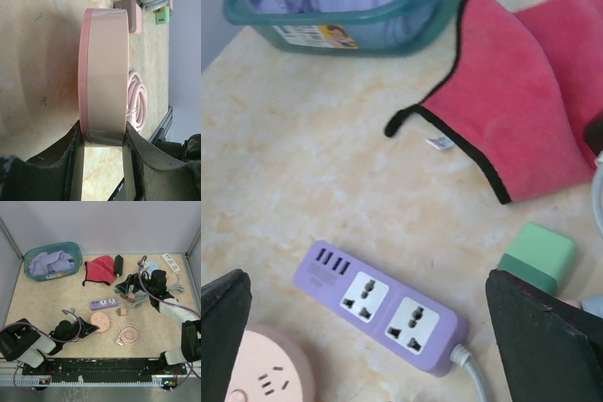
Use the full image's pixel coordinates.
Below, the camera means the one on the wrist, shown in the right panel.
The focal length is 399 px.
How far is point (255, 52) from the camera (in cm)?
63.8
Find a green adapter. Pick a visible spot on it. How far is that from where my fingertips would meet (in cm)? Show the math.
Where the fingertips would meet: at (371, 277), depth ≈ 14.9 cm
Green adapter: at (539, 259), depth ≈ 28.3 cm
Forward = object depth - fingertip depth = 28.3 - 14.9 = 13.4 cm
Right of the fingertips ≈ 11.6 cm
Down from the fingertips ≈ 0.5 cm
Distance = sqrt(forward^2 + right^2 + down^2) = sqrt(13.4^2 + 11.6^2 + 0.5^2) = 17.7 cm
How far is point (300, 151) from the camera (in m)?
0.486
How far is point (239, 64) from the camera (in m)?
0.646
